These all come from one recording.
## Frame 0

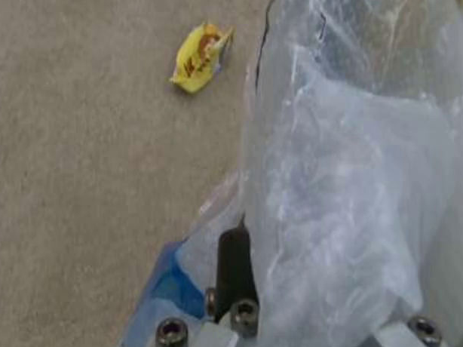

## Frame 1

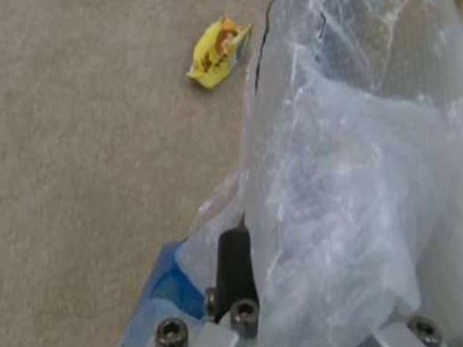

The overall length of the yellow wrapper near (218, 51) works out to 89 mm.
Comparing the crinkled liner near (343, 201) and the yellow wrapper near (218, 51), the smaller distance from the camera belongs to the crinkled liner.
